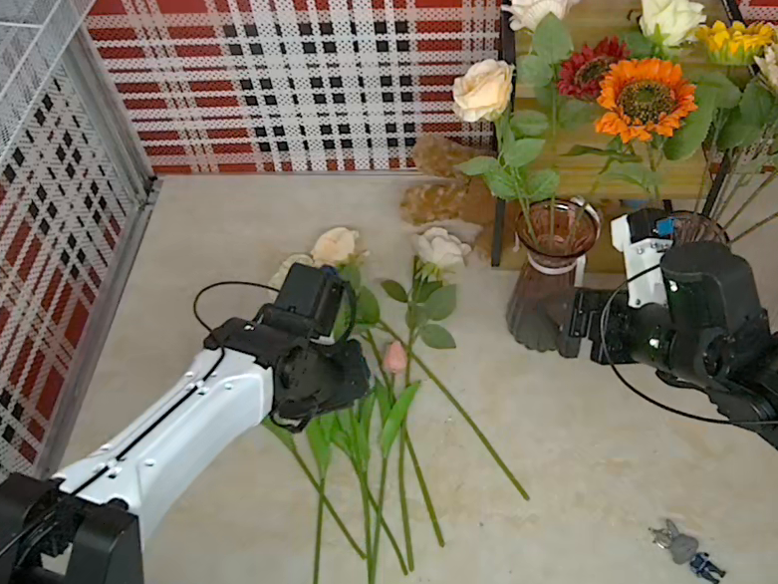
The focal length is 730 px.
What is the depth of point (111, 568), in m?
0.42
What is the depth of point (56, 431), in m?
1.00
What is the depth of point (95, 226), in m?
1.15
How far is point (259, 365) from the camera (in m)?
0.60
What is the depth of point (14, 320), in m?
0.93
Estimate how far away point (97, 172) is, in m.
1.16
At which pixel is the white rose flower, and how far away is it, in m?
(670, 17), 0.801 m
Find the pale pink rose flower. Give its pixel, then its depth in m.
(543, 3), 0.796 m
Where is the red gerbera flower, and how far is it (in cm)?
(580, 70), 79.0 cm
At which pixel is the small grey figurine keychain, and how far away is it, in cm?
(682, 547), 83.5 cm
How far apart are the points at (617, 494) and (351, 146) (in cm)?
71.5
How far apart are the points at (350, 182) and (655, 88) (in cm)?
69.4
